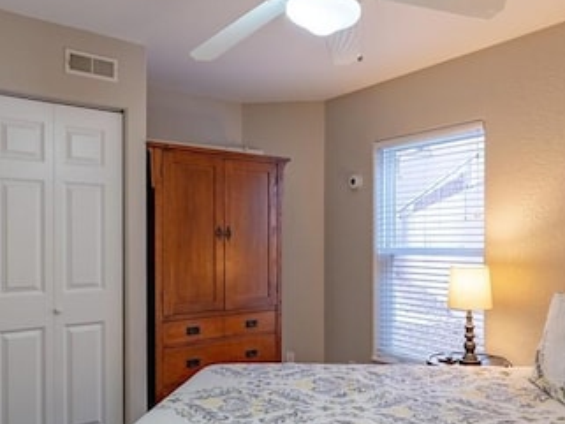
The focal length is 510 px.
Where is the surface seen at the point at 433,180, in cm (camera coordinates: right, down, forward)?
(102, -21, 340)

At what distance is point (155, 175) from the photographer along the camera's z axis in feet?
10.0

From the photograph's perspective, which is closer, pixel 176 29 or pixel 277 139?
pixel 176 29

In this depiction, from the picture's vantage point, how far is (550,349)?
1868mm

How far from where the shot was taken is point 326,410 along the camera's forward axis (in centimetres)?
164

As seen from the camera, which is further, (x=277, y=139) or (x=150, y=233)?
(x=277, y=139)

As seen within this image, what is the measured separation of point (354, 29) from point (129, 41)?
156cm

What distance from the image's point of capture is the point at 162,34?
2.91m

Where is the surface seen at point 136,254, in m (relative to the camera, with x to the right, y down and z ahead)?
(-0.87, 0.26, 3.02)

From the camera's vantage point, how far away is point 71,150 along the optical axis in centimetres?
289

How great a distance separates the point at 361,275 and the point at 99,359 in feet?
6.33

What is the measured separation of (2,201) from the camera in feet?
8.77

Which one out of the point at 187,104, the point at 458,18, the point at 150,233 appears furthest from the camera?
the point at 187,104

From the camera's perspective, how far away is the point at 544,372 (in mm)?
1839

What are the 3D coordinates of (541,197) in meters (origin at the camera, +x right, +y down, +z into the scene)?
(1.41, -0.07, 2.71)

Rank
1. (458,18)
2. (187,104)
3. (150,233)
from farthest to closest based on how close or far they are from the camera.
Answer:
(187,104) → (150,233) → (458,18)

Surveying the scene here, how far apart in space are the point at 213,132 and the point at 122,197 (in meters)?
1.32

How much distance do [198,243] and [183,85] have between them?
1324 mm

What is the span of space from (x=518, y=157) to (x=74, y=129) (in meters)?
2.50

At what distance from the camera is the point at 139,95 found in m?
3.10

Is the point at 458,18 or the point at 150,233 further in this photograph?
the point at 150,233

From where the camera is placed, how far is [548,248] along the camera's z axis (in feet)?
8.75

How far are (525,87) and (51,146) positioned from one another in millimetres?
2626
